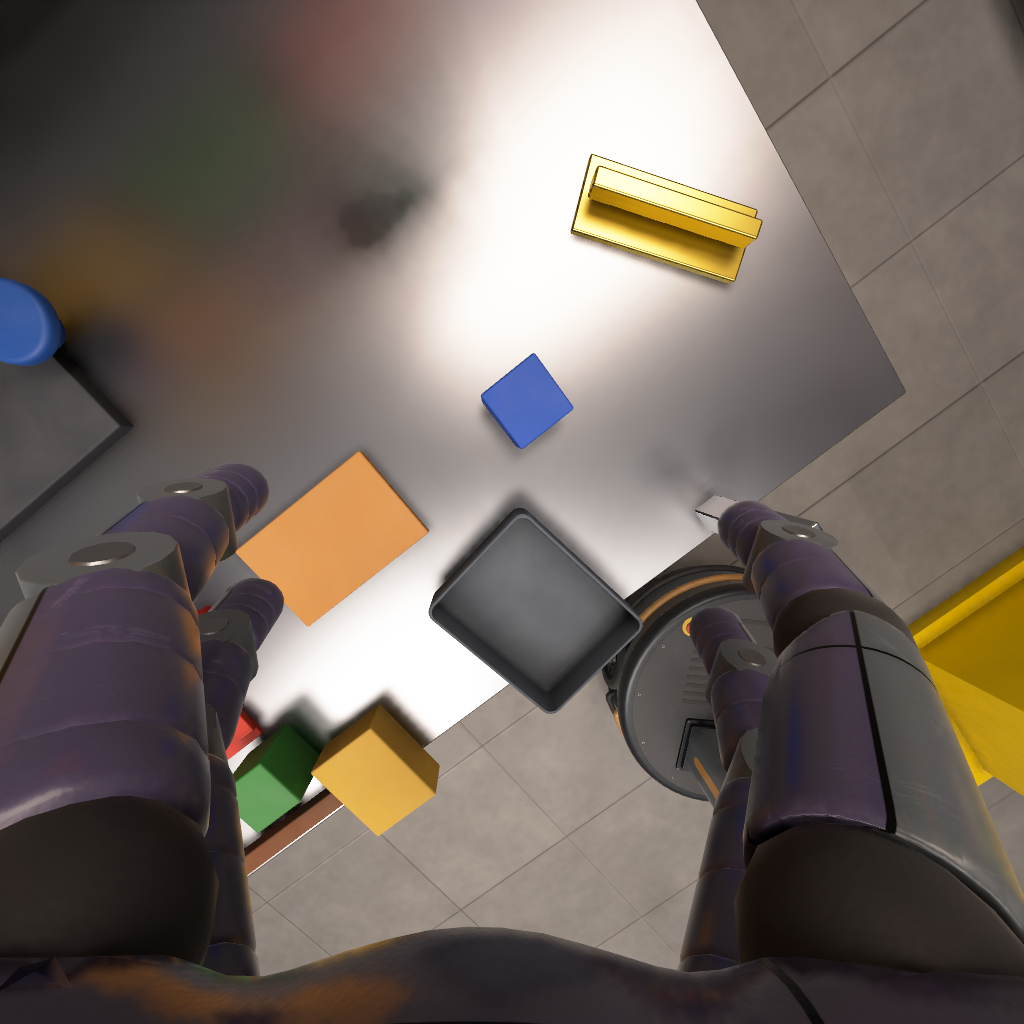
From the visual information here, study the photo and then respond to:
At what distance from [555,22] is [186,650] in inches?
17.93

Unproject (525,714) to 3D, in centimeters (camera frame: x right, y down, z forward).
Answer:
(4.2, 62.8, 128.3)

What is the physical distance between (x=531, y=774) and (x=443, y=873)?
467mm

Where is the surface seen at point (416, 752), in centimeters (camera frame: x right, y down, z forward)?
(-9.0, 22.8, 39.2)

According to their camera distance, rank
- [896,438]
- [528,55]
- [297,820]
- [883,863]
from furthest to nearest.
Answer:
1. [896,438]
2. [297,820]
3. [528,55]
4. [883,863]

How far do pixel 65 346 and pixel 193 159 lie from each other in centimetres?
17.5

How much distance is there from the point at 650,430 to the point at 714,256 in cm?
14.2

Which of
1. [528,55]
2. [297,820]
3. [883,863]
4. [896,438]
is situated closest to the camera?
[883,863]

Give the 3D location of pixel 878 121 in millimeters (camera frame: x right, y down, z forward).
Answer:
(914, -974, 1031)

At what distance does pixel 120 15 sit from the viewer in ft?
0.943

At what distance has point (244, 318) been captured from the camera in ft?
1.072

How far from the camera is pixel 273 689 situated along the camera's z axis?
38.6cm

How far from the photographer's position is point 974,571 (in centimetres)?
127.8

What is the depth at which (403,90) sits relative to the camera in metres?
0.305

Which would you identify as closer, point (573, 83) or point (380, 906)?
point (573, 83)

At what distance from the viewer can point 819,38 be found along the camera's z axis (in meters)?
0.991

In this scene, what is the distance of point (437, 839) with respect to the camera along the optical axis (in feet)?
4.427

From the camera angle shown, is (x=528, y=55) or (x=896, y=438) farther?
(x=896, y=438)

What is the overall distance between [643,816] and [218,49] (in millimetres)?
1843

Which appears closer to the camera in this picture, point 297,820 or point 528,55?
point 528,55

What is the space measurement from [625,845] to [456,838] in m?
0.569

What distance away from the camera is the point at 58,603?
2.36 inches

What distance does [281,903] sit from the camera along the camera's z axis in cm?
136.1
